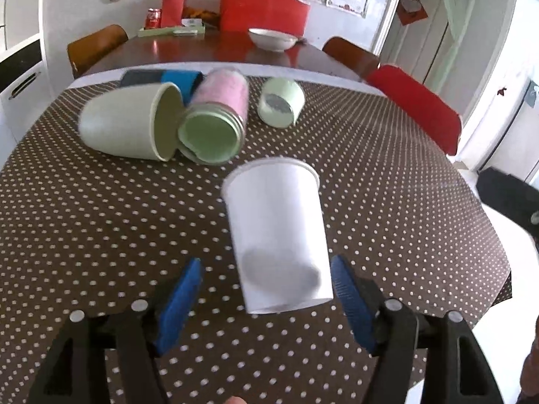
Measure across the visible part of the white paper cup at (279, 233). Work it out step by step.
Actual span ≈ 5.9 cm
Edges: (232, 242), (324, 226)
Apparent span = √((324 − 232)² + (242 − 226)²) = 93 px
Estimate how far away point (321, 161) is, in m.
0.278
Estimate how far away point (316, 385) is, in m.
0.118
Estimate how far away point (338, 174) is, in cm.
26.9
